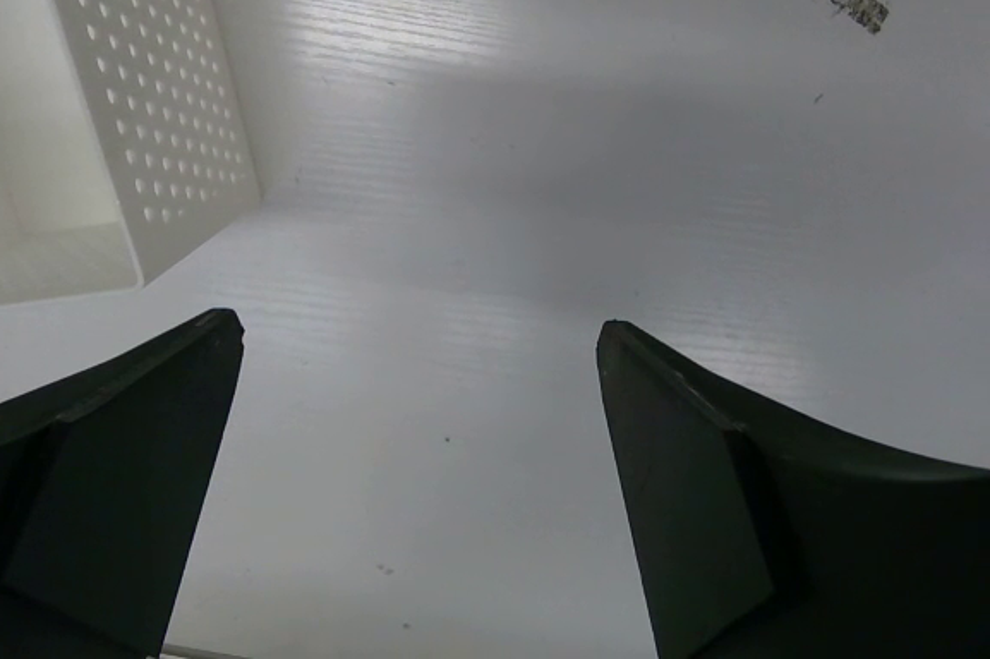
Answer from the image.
Prompt: Check the distance from my fingertips to the small dark scuff near (x=851, y=0).
Response: 215 millimetres

Prompt: Tell me the sideways offset of the white perforated tray near (x=151, y=93) relative to the end effector.
Response: left: 89 millimetres

Prompt: How far forward until the jaws are level with the white perforated tray near (x=151, y=93)?
Response: 96 millimetres

